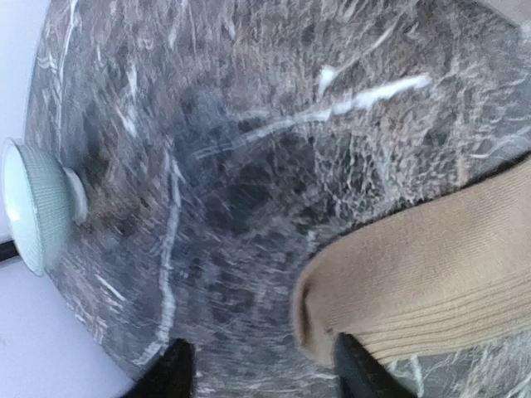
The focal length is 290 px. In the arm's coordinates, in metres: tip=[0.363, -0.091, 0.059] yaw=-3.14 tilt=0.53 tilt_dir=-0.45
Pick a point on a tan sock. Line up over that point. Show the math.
Tan sock: at (432, 279)
Going straight down, the gripper lands at: (306, 297)
Gap right in the picture ~ 0.056 m
Gap up in the picture ~ 0.018 m
Picture right, in the arm's axes = (cos(yaw), sin(yaw)) = (cos(-3.14), sin(-3.14)) = (-1.000, -0.002)
Picture up, in the arm's axes = (-sin(yaw), cos(yaw)) = (0.002, -1.000)
Move = gap right * picture right + gap up * picture up = 0.056 * (-1.000, -0.002) + 0.018 * (0.002, -1.000) = (-0.056, -0.018) m
New position = tip + move = (0.363, -0.091) + (-0.056, -0.018) = (0.307, -0.109) m
Distance to move = sqrt((-0.056)**2 + (-0.018)**2) = 0.059 m
Lined up before moving (within 0.02 m)? 0.059 >= 0.02, so no
